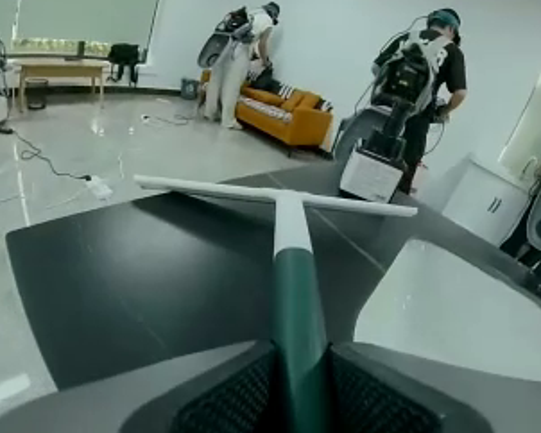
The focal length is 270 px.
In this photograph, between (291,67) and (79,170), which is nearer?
(79,170)

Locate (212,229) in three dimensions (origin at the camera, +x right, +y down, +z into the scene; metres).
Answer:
(-0.048, 0.011, 0.223)

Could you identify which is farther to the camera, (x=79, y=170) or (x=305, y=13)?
(x=305, y=13)

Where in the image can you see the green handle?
(296,344)

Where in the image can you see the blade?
(285, 201)

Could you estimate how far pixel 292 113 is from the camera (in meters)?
2.768

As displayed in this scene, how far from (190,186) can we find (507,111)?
10.095 ft

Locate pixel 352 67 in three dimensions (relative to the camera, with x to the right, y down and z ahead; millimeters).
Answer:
(930, -1788, 2851)

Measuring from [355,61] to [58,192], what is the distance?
10.254ft

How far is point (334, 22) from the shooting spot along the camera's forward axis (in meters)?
2.833

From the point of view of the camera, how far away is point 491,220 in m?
1.869

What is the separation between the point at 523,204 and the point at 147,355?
2.621 meters

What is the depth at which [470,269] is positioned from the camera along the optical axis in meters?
0.290

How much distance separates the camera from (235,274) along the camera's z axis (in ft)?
0.616

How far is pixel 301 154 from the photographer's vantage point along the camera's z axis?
315.2 centimetres

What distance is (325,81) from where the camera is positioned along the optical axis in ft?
10.221

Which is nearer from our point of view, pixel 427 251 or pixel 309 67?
pixel 427 251

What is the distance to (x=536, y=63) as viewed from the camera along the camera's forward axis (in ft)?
5.343

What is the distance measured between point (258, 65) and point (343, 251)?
3.968 meters
